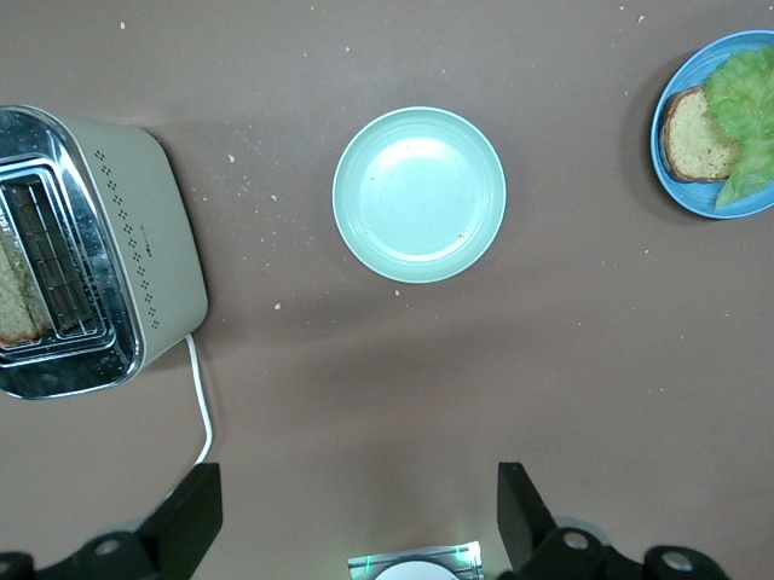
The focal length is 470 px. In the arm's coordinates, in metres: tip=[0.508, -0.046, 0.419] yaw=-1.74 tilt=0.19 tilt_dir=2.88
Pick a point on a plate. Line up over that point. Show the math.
Plate: at (420, 178)
Going straight down, the gripper lands at: (387, 252)
Offset right in the image ≈ 0.040 m
Offset up in the image ≈ 0.087 m
Image right, in the arm's axes = (cos(yaw), sin(yaw)) = (cos(-1.74), sin(-1.74)) = (-0.168, -0.986)
Image up, in the arm's axes = (-sin(yaw), cos(yaw)) = (0.986, -0.168)
Move = offset right × image right + offset up × image up = 0.040 × (-0.168, -0.986) + 0.087 × (0.986, -0.168) = (0.079, -0.054) m
Target = tip + move = (0.508, -0.046) + (0.079, -0.054) = (0.587, -0.100) m
Length of the move = √(0.079² + (-0.054)²) = 0.096 m
Lined up before moving (within 0.02 m)? 0.096 ≥ 0.02, so no
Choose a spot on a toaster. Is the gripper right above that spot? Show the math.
Toaster: at (103, 290)
Going straight down, the gripper lands at: (387, 252)
Offset right in the image ≈ -0.240 m
Offset up in the image ≈ 0.004 m
Image right, in the arm's axes = (cos(yaw), sin(yaw)) = (cos(-1.74), sin(-1.74)) = (-0.168, -0.986)
Image up, in the arm's axes = (-sin(yaw), cos(yaw)) = (0.986, -0.168)
Move = offset right × image right + offset up × image up = -0.240 × (-0.168, -0.986) + 0.004 × (0.986, -0.168) = (0.044, 0.236) m
Target = tip + move = (0.508, -0.046) + (0.044, 0.236) = (0.552, 0.190) m
Length of the move = √(0.044² + 0.236²) = 0.240 m
Lined up (within 0.02 m)? 0.240 ≥ 0.02, so no
